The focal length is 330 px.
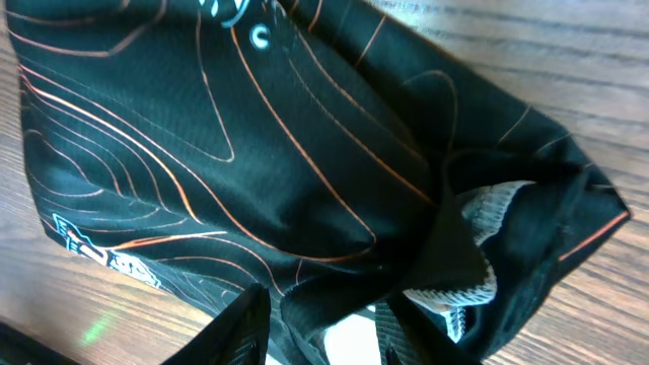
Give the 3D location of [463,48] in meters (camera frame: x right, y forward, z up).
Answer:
(0.044, 0.102, 0.041)

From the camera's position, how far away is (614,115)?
9.7cm

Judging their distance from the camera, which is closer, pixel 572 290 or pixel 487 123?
pixel 487 123

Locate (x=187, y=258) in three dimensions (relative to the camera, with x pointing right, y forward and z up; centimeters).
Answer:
(-6.4, 15.6, -3.7)

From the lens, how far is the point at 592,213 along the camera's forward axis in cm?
9.9

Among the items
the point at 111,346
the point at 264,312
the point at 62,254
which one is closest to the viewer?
the point at 264,312

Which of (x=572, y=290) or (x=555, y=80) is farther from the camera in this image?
(x=572, y=290)

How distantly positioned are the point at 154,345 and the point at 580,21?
342 millimetres

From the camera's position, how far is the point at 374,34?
105 millimetres

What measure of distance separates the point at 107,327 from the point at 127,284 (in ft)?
0.297

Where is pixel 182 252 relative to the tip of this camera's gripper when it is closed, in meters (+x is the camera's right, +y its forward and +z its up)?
(-0.066, 0.062, 0.001)

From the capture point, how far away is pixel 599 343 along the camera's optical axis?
135 millimetres

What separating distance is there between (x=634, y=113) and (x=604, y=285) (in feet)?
0.220

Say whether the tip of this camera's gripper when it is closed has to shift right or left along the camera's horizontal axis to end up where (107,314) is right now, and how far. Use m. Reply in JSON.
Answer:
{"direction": "left", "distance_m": 0.185}

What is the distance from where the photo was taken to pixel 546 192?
99 millimetres

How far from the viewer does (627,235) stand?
4.39 inches

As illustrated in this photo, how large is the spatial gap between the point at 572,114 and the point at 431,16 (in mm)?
53

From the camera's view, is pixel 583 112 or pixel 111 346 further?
pixel 111 346

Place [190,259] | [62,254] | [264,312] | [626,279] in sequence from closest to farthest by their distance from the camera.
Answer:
[264,312], [626,279], [190,259], [62,254]

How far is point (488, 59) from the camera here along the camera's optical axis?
0.101 metres

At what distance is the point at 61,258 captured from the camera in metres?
0.262

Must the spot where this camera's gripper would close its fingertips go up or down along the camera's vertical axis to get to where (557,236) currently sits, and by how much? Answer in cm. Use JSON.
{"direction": "up", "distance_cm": 1.8}

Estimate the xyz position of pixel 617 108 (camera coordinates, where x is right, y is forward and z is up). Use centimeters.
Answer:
(8.7, 9.6, 2.1)

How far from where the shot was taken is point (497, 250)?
0.342ft

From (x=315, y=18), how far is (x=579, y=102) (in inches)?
3.36

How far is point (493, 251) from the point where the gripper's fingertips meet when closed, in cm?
5.7

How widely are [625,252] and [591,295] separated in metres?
0.023
